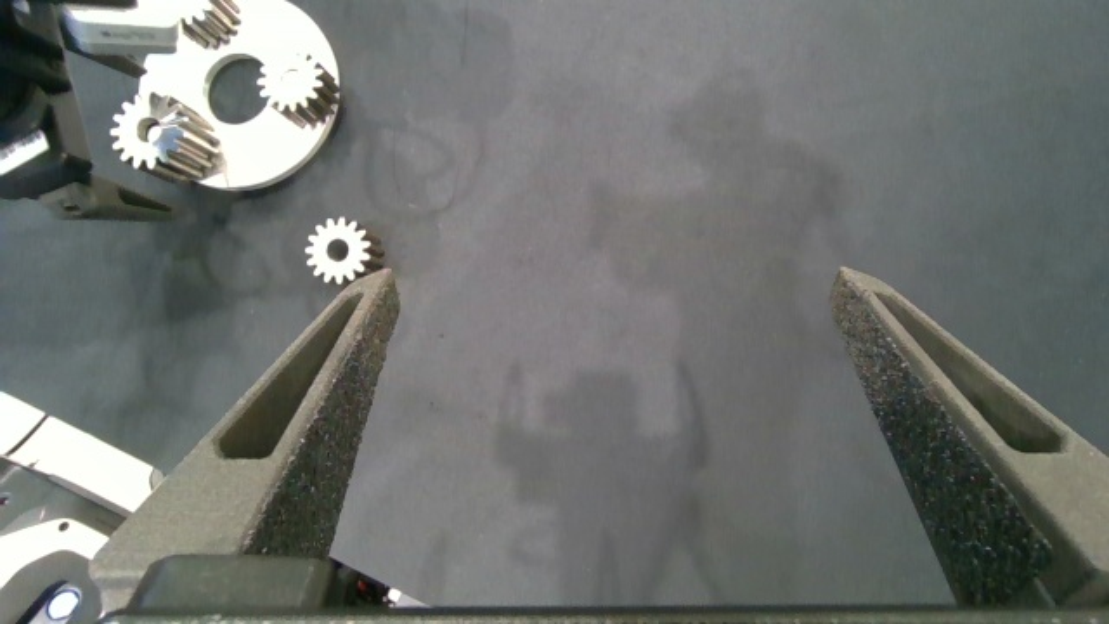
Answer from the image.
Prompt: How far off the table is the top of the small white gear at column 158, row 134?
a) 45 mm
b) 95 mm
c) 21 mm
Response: a) 45 mm

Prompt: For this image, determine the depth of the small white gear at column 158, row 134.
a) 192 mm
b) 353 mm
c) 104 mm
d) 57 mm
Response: b) 353 mm

